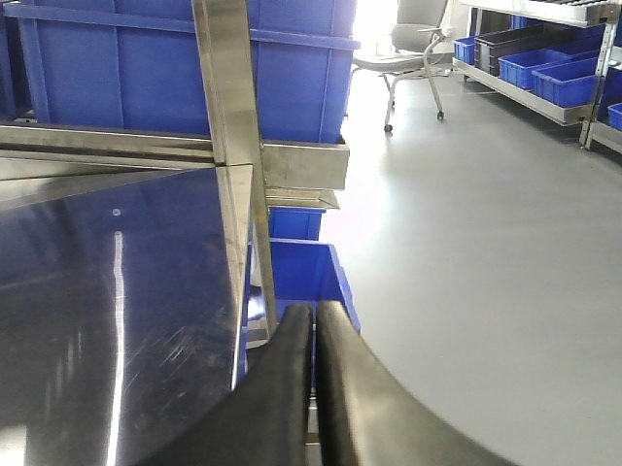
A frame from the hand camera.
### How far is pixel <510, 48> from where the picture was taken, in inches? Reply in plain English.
Pixel <510, 48> sits 142.9 in from the camera.

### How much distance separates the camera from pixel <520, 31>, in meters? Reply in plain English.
The range from the camera to pixel <520, 31> is 3.801 m.

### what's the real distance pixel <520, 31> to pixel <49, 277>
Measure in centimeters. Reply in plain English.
The distance separating pixel <520, 31> and pixel <49, 277> is roughly 414.4 cm.

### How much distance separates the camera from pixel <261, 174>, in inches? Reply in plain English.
The estimated depth of pixel <261, 174> from the camera is 26.5 in.

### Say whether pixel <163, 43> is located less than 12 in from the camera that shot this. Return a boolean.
false

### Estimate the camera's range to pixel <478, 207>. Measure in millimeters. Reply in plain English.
The range from the camera to pixel <478, 207> is 2288 mm.

